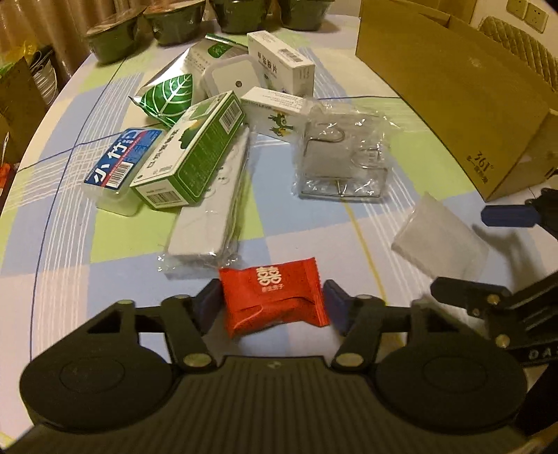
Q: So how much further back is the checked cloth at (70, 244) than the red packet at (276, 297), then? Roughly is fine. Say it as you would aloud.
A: three centimetres
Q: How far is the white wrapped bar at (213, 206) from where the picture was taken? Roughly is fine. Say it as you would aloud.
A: sixteen centimetres
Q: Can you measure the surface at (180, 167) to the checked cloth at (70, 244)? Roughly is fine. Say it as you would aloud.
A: thirteen centimetres
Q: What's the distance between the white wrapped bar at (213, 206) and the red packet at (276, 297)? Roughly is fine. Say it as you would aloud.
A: seven centimetres
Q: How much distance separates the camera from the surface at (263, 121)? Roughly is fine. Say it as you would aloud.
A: twenty-one centimetres
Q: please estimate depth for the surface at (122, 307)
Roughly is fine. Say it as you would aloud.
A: eight centimetres
